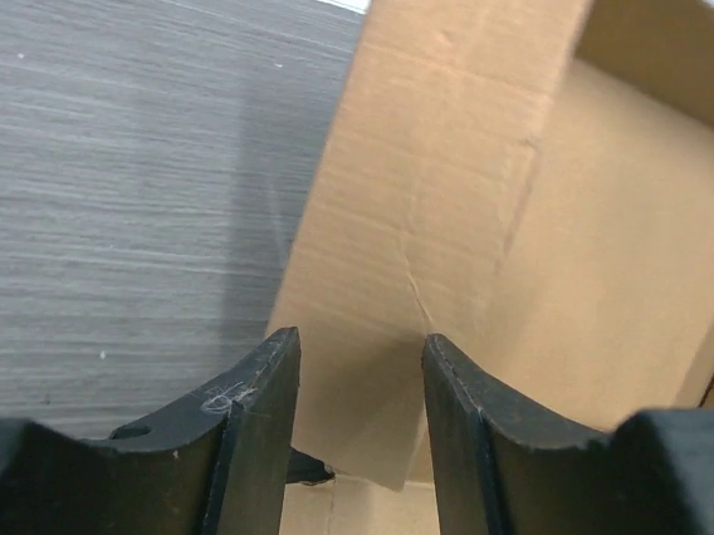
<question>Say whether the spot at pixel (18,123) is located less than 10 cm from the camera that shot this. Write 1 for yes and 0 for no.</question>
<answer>0</answer>
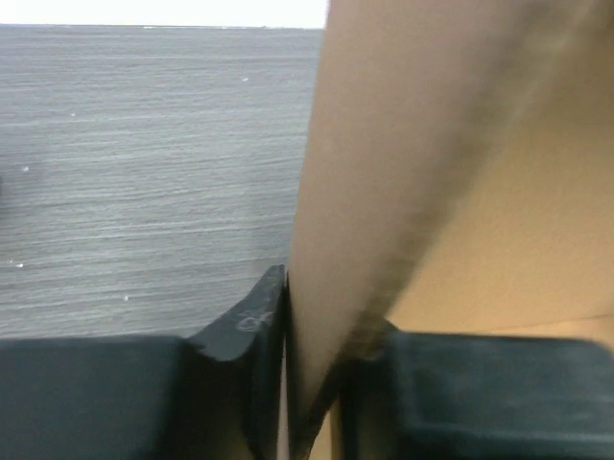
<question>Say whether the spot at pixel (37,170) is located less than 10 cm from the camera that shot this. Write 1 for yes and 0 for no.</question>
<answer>0</answer>
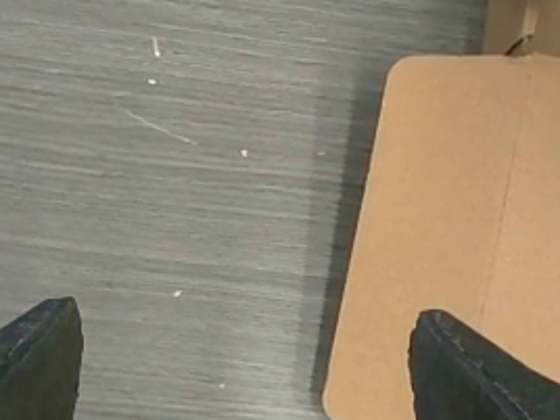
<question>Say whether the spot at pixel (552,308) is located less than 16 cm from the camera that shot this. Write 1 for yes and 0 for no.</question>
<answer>0</answer>
